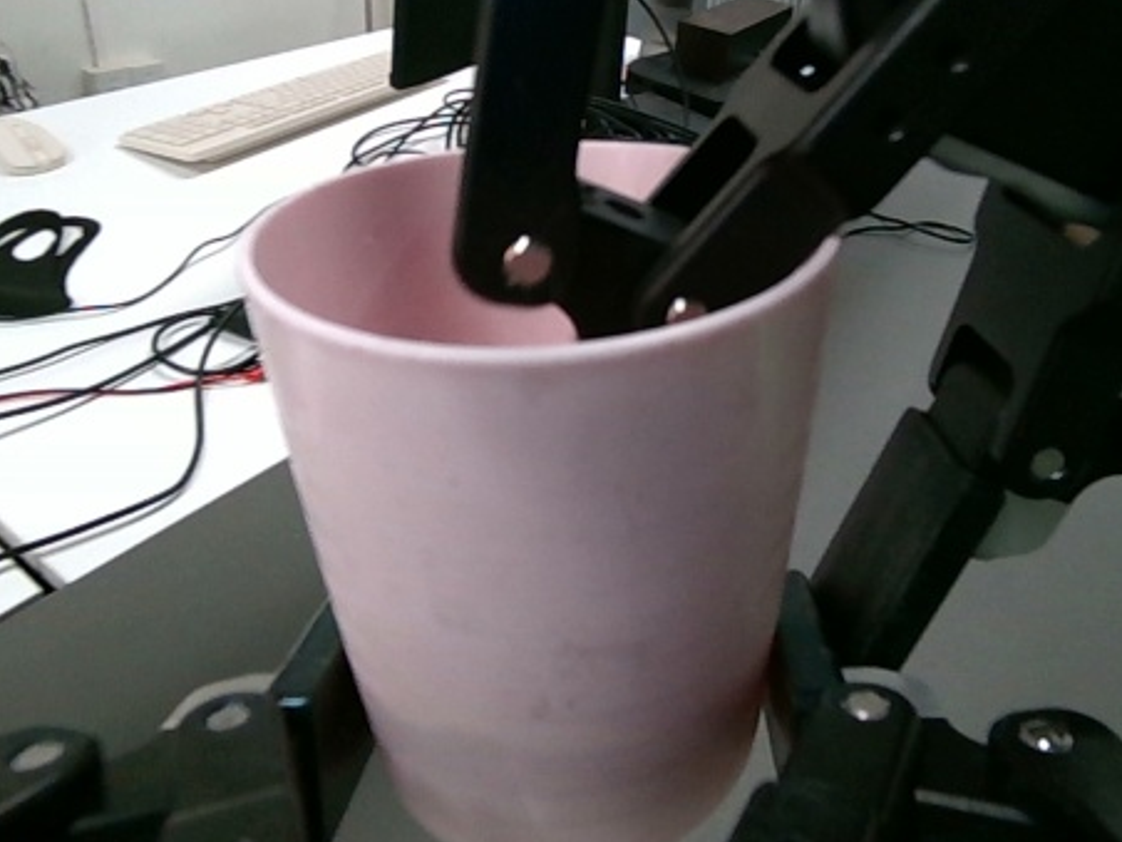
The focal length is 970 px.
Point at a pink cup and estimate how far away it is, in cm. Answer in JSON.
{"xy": [549, 515], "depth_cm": 8.6}
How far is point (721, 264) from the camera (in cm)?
10.6
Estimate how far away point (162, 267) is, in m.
0.862
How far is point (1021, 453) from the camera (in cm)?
13.7
